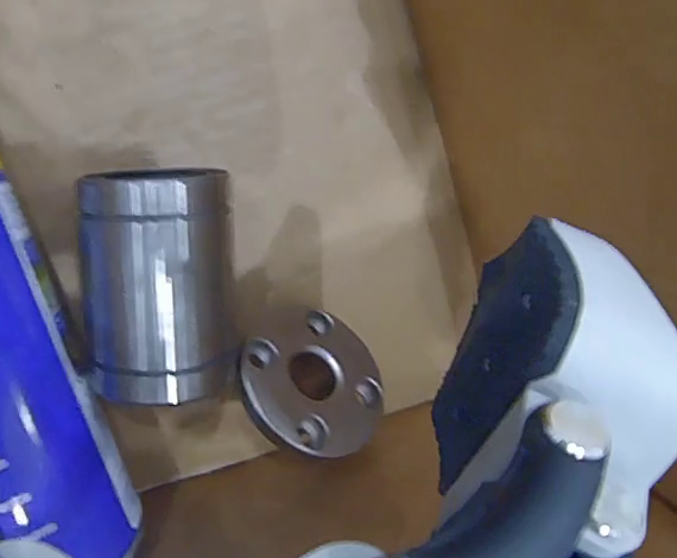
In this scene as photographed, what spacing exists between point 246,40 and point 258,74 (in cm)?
1.3

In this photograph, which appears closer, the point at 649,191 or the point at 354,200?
the point at 649,191

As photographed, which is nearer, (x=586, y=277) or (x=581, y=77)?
(x=586, y=277)

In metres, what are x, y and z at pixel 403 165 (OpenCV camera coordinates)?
(0.023, -0.043, 0.224)

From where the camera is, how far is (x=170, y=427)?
225 mm

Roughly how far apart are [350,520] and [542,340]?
13.5 centimetres

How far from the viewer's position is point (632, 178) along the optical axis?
0.148 m

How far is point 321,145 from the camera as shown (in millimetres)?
212

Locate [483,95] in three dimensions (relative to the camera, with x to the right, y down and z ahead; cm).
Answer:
(4.5, -5.8, 19.0)

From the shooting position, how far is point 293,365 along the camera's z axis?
0.207m

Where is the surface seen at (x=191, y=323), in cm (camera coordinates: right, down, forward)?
(-4.5, 1.4, 16.9)

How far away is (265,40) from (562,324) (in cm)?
15.2

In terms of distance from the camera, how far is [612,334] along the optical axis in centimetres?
8.7

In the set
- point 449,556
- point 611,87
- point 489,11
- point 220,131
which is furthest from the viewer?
point 220,131

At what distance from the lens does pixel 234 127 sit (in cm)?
20.1

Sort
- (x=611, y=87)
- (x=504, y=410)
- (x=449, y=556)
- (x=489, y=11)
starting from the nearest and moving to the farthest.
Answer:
1. (x=449, y=556)
2. (x=504, y=410)
3. (x=611, y=87)
4. (x=489, y=11)

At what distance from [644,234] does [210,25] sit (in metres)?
0.145

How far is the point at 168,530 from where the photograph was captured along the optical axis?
209 mm

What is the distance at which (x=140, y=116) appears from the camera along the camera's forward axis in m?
0.191

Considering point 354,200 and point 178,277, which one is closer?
point 178,277

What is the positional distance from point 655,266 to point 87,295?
0.504ft

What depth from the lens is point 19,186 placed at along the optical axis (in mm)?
185
